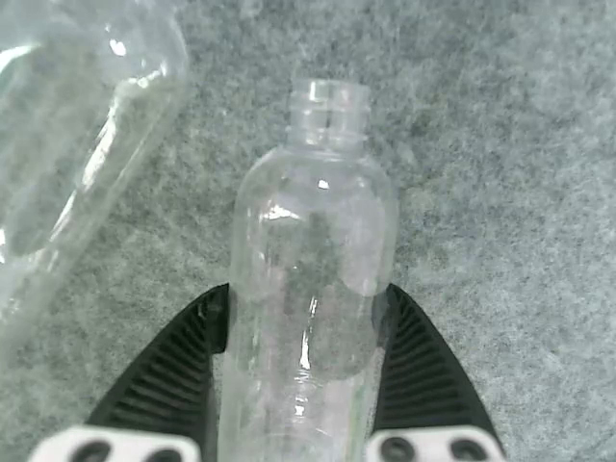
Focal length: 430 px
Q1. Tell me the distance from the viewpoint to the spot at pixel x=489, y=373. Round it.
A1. 6 inches

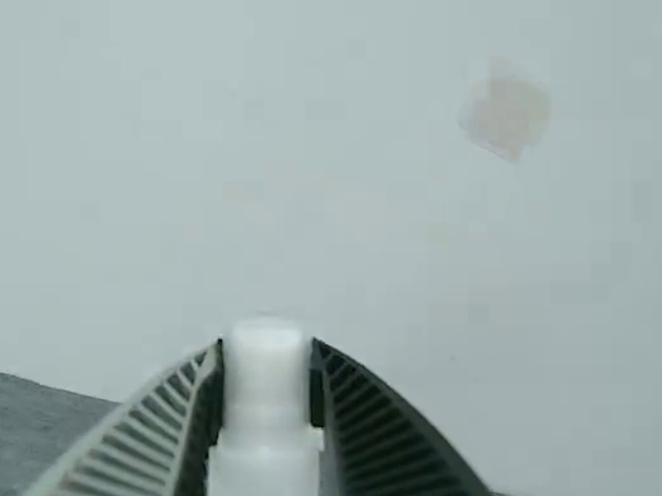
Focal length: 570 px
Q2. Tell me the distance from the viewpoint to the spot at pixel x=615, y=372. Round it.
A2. 24 inches

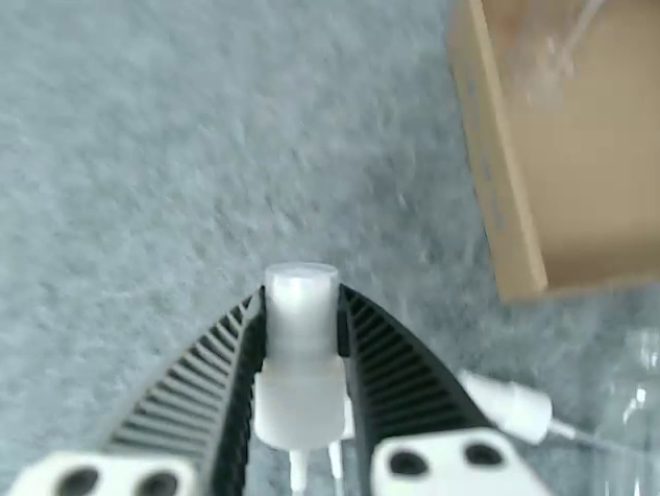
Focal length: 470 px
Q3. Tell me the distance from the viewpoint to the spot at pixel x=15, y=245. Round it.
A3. 11 inches

